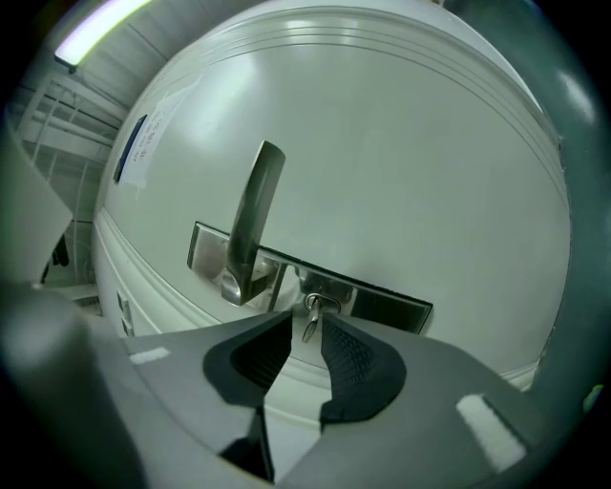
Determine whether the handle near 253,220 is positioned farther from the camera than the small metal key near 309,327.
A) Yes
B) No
B
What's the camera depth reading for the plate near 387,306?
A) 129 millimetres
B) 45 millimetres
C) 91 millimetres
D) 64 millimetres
A
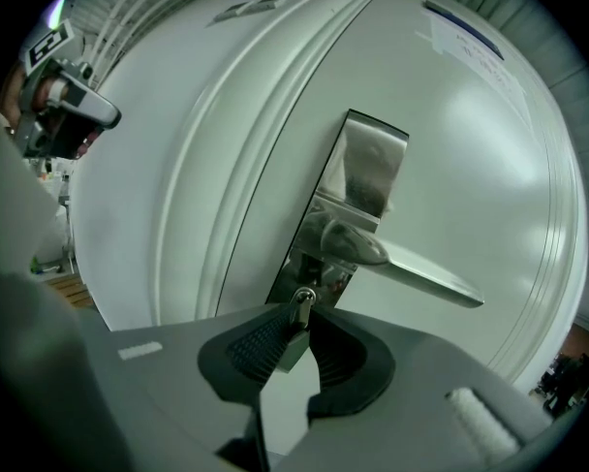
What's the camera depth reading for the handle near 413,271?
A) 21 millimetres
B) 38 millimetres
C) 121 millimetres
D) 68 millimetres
C
